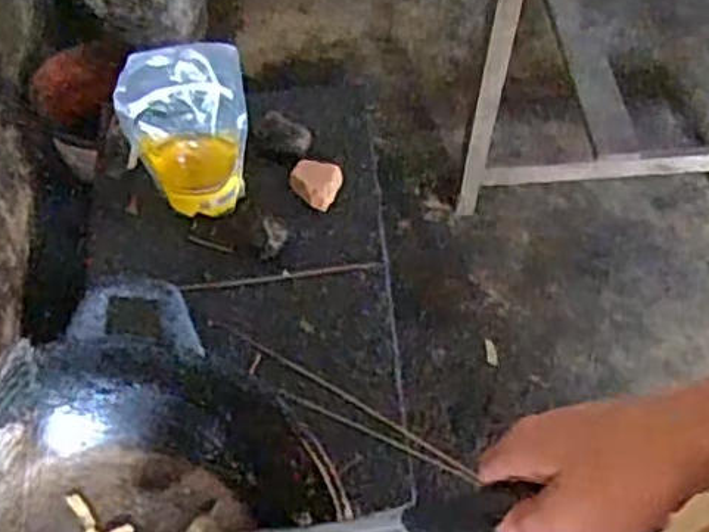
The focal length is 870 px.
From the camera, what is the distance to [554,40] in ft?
6.214

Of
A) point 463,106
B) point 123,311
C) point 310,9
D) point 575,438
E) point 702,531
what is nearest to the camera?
point 575,438

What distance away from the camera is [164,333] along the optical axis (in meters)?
0.810

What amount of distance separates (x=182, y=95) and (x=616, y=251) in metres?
1.054

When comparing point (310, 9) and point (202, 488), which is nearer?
point (202, 488)

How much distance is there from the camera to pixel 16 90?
1.641 metres

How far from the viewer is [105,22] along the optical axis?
6.188ft

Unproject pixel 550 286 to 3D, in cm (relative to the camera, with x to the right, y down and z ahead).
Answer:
(37.9, 3.5, 172.6)

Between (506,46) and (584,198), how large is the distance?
1.828 feet

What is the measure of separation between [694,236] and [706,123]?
372 millimetres

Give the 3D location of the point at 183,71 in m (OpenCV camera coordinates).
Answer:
(-0.204, -0.233, 1.018)

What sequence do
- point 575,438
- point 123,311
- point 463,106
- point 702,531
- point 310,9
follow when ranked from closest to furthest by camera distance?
point 575,438, point 702,531, point 123,311, point 463,106, point 310,9

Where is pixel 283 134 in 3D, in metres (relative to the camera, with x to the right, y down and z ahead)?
(-0.099, -0.185, 1.206)

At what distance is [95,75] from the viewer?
71.43 inches

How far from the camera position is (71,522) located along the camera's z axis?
818 mm

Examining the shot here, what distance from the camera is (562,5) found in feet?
6.042

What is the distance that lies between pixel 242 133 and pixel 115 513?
0.469m

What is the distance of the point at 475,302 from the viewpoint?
1687 millimetres

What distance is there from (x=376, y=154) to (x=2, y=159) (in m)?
0.715

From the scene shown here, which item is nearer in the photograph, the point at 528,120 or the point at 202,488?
the point at 202,488

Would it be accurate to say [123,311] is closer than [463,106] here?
Yes

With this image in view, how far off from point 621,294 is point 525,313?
201mm

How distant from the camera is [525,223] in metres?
1.784
